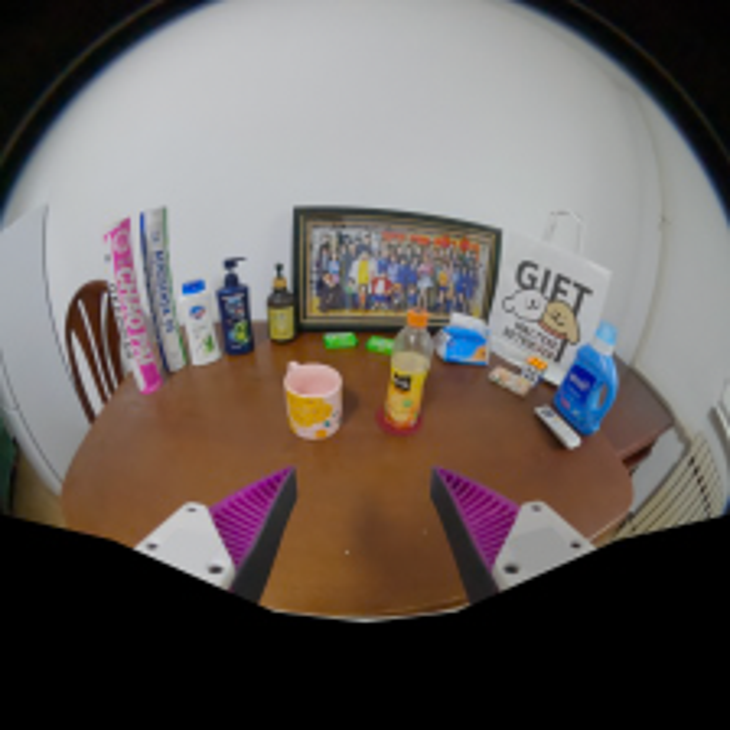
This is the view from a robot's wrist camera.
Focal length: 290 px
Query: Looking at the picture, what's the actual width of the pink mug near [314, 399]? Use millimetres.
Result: 88 mm
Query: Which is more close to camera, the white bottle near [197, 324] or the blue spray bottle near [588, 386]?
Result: The blue spray bottle
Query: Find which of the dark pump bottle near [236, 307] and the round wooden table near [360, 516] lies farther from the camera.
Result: The dark pump bottle
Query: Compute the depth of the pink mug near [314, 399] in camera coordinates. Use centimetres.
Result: 41.9 cm
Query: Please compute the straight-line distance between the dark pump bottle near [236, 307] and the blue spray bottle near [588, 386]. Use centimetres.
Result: 82.2 cm
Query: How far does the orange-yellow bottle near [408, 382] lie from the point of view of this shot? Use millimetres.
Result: 444 mm
